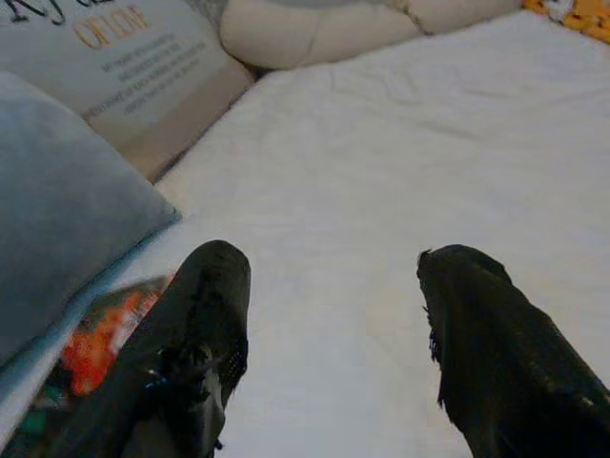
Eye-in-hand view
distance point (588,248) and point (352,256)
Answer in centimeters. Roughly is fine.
Approximately 19 cm
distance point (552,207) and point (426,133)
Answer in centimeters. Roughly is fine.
Approximately 22 cm
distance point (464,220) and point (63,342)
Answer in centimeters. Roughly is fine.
Approximately 39 cm
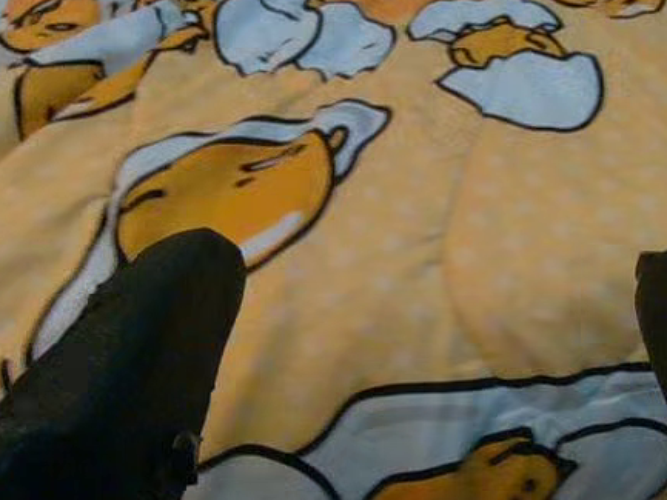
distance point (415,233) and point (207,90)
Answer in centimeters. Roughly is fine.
Approximately 23 cm
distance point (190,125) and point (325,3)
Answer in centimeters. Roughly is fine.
Approximately 24 cm
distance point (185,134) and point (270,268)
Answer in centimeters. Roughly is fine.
Approximately 14 cm
